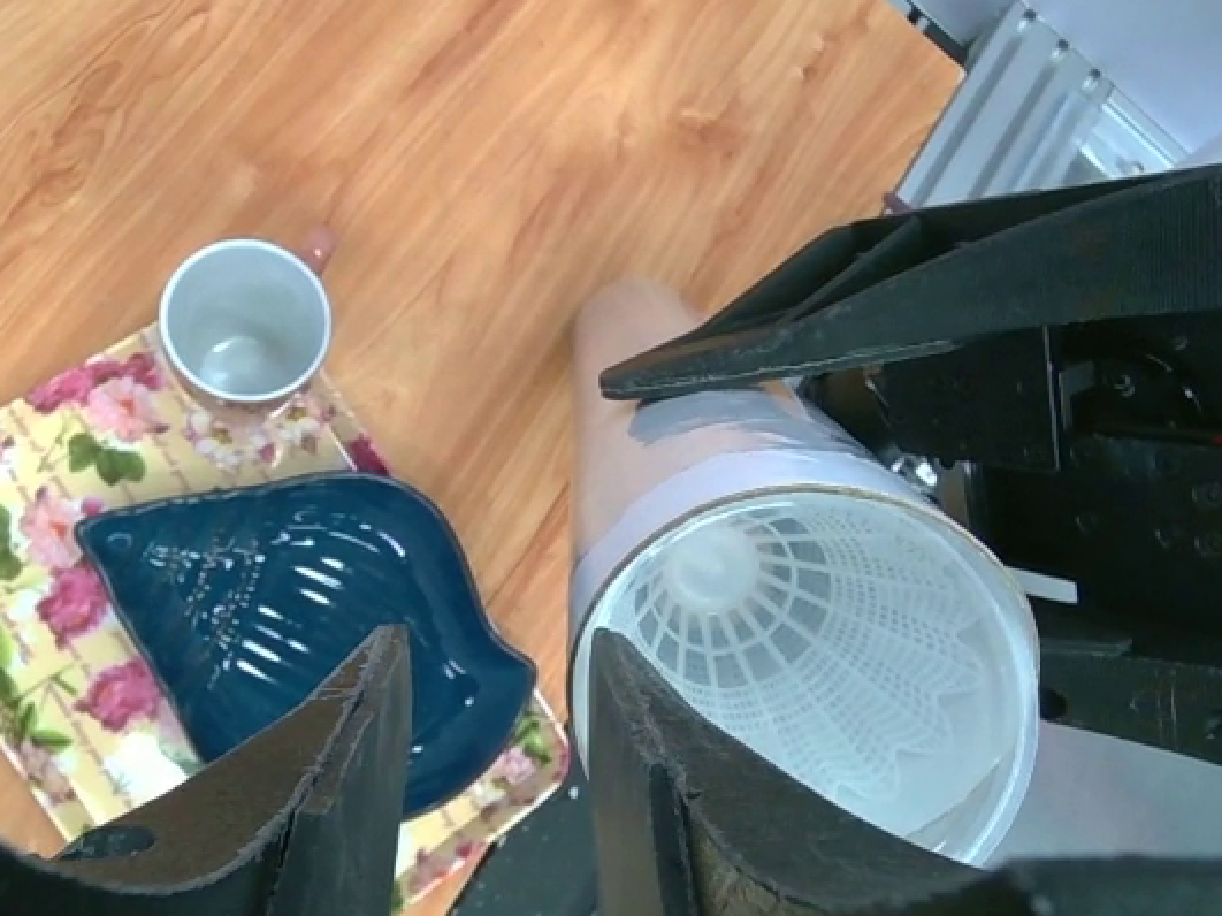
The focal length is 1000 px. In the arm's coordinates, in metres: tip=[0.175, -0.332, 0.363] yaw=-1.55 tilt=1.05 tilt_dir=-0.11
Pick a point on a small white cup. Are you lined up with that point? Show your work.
Small white cup: at (247, 309)
Where the gripper would land, going straight down: (332, 662)
Error right in the image ≈ -0.047 m
Error up in the image ≈ 0.160 m
Image right, in the arm's axes = (cos(yaw), sin(yaw)) = (cos(-1.55), sin(-1.55)) = (0.021, -1.000)
Image up, in the arm's axes = (-sin(yaw), cos(yaw)) = (1.000, 0.021)
Move = error right × image right + error up × image up = -0.047 × (0.021, -1.000) + 0.160 × (1.000, 0.021) = (0.159, 0.050) m
Goal = tip + move = (0.175, -0.332) + (0.159, 0.050) = (0.334, -0.282) m
Distance to move = √(0.159² + 0.050²) = 0.167 m
Lined up (within 0.02 m)? 0.167 ≥ 0.02, so no
